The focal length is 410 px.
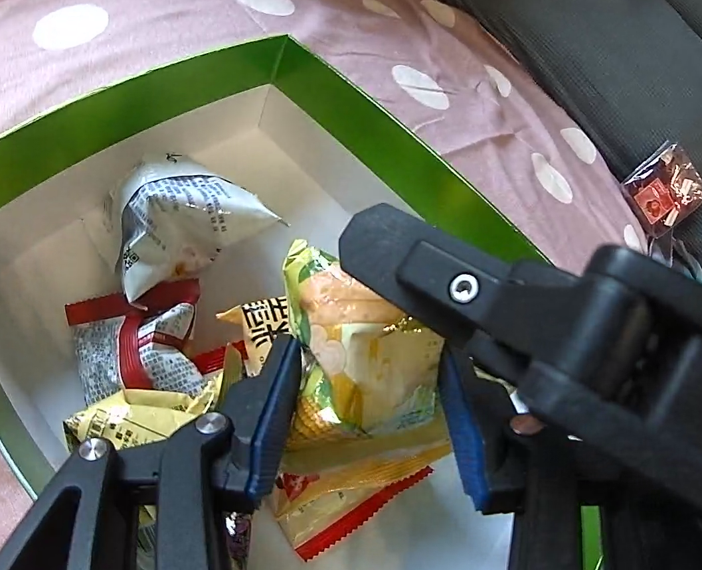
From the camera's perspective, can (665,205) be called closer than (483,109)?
No

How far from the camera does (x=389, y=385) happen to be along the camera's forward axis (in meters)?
0.105

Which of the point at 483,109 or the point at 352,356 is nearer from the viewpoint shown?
the point at 352,356

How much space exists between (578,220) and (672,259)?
0.974ft

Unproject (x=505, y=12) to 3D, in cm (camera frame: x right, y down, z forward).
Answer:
(25.1, -44.4, 52.3)

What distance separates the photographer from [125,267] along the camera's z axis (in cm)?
14.1

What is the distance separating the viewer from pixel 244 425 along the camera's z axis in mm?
80

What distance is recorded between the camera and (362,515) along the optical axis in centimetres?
15.4

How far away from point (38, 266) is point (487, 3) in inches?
27.77

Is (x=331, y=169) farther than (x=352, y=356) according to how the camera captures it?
Yes

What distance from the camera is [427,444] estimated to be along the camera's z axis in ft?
0.465

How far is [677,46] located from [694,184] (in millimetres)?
269

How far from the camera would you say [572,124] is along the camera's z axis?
21.33 inches

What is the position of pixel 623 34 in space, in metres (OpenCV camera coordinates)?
(0.443, -0.398, 0.456)

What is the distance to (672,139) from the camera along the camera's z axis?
0.459 m

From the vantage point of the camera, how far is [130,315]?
149 mm

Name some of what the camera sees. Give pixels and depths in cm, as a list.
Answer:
- open green box (109,95): 13.1 cm
- crumpled yellow-green snack packet (360,328): 10.2 cm
- small red packet (666,195): 44.4 cm

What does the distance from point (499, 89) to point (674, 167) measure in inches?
11.34
